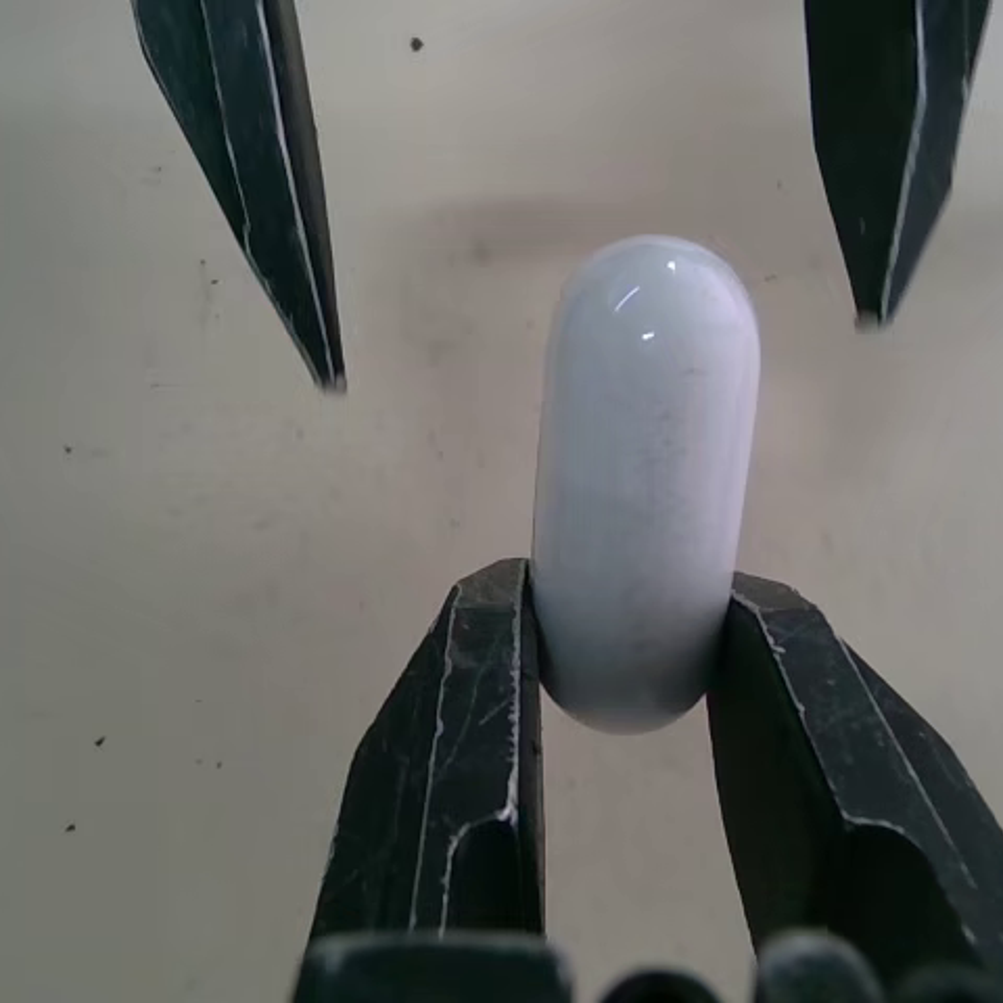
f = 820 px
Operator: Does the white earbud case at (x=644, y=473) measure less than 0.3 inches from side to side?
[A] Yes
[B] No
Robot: B
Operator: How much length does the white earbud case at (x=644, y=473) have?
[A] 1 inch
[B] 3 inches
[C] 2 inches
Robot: C
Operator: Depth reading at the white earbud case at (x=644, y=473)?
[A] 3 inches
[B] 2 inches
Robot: A
